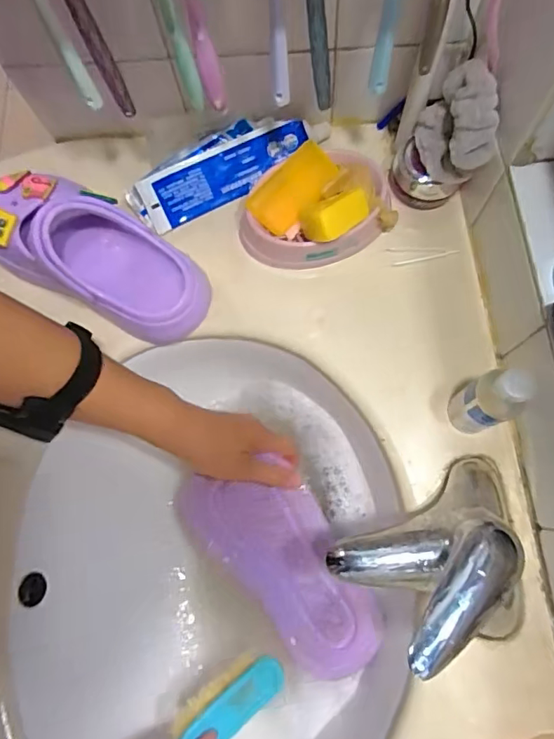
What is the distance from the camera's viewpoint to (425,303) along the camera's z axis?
0.48m

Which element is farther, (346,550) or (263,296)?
(263,296)

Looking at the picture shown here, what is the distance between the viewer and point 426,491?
45.1cm

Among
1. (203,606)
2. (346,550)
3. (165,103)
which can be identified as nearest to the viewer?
(346,550)

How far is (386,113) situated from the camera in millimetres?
518

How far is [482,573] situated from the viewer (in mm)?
321

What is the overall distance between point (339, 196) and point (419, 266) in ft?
0.35

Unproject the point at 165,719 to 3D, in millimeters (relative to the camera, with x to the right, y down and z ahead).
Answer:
(-102, 325, 509)

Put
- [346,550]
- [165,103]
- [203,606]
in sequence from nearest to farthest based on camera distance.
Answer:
[346,550] → [165,103] → [203,606]

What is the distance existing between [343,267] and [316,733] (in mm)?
439

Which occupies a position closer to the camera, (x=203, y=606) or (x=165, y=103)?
(x=165, y=103)

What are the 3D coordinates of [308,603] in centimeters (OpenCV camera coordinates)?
(3.2, 22.0, 49.8)

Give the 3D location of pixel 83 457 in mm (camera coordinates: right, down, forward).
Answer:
(-201, 90, 562)

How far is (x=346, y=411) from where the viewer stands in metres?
0.54

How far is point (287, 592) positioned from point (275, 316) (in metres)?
0.27

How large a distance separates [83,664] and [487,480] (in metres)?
0.42

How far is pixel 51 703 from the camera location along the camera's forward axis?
0.51 meters

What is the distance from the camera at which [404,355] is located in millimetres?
468

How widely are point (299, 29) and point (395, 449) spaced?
1.250 ft

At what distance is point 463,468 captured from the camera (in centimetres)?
44.7

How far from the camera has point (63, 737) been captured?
496 mm

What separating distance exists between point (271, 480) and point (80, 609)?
0.23 metres
